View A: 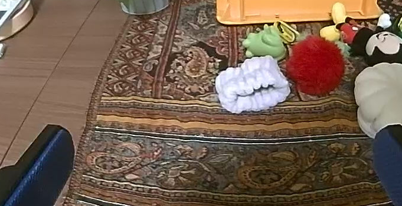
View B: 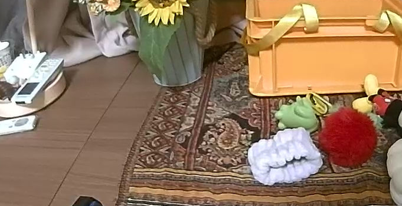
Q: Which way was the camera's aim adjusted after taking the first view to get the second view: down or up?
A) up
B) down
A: A
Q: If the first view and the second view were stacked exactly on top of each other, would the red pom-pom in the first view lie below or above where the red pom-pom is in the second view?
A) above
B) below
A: A
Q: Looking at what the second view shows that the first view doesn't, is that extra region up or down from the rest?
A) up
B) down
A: A
